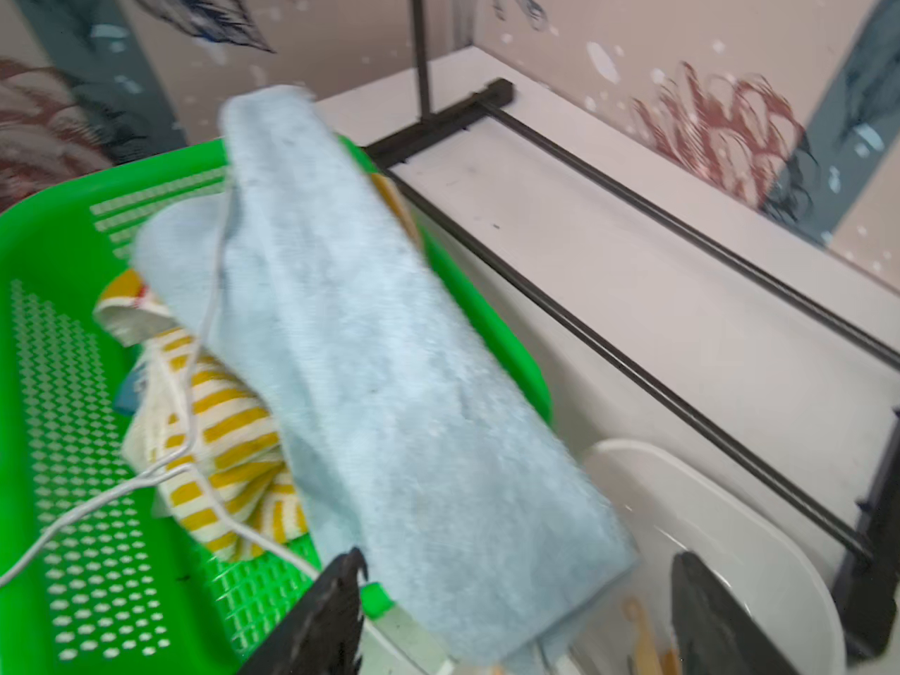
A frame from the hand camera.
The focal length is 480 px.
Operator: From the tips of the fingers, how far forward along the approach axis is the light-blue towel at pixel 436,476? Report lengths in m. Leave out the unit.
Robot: 0.102
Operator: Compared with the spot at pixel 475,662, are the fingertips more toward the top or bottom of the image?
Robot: top
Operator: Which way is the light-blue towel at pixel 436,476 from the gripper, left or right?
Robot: left
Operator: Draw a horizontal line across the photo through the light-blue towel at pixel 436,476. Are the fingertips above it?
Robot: no
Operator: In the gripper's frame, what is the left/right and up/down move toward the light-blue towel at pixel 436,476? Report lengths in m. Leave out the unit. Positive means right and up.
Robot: -0.038, -0.078
